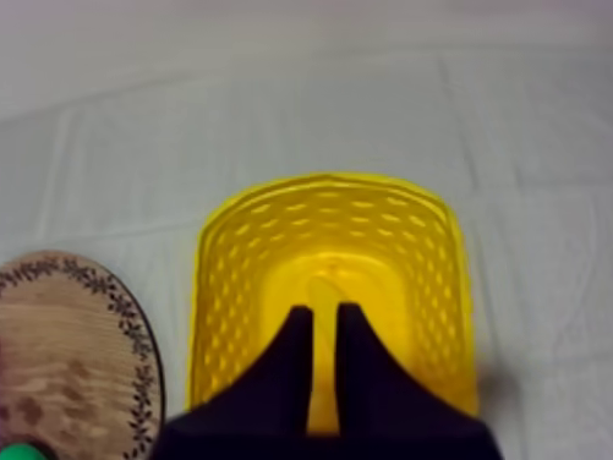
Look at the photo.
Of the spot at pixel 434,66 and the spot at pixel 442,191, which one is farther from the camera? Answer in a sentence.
That would be the spot at pixel 434,66.
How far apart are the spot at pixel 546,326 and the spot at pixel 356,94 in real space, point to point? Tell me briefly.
Somewhere around 12.1 inches.
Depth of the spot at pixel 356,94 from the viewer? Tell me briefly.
Approximately 19.8 inches.
